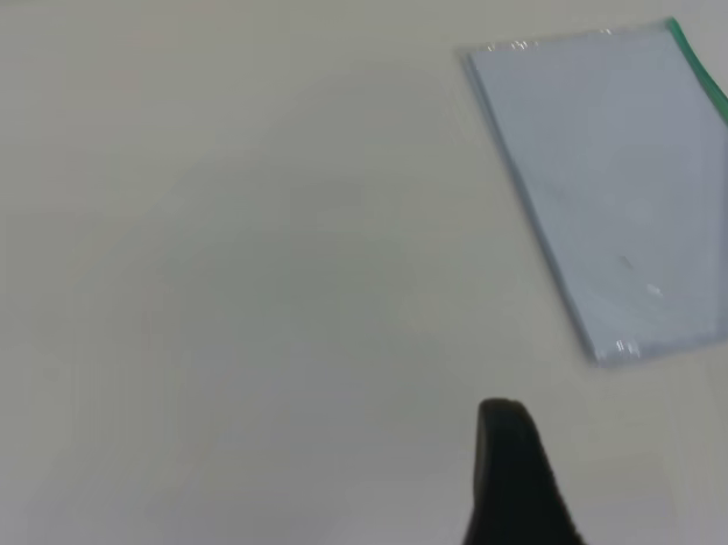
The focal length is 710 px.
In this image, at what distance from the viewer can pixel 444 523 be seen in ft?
1.54

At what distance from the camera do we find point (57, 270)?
1.687 feet

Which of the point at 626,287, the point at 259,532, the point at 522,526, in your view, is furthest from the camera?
the point at 626,287

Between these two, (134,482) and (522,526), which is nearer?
(522,526)

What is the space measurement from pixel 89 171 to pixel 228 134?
0.11m

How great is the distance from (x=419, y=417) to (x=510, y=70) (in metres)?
0.34

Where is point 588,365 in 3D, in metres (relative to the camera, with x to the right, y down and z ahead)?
(0.168, 0.069, 0.532)

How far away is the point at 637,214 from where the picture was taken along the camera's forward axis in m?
0.60

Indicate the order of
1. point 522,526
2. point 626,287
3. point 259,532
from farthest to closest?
point 626,287
point 259,532
point 522,526

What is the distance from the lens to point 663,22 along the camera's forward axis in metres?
0.70

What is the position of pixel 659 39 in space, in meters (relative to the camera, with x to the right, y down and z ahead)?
(0.284, -0.224, 0.691)

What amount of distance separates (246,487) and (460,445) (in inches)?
5.81

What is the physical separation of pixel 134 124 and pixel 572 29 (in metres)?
0.41

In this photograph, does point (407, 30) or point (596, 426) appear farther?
point (407, 30)

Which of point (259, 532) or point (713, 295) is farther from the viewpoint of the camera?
point (713, 295)

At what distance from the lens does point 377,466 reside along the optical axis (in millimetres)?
481

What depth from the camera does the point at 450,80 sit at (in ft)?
2.09

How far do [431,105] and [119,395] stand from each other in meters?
0.35

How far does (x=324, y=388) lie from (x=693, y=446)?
268mm

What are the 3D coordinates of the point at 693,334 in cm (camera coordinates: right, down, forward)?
(25.4, 4.8, 55.1)

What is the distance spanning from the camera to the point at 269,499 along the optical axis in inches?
18.24

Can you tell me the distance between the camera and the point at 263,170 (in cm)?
57.3

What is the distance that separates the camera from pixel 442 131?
61.2cm
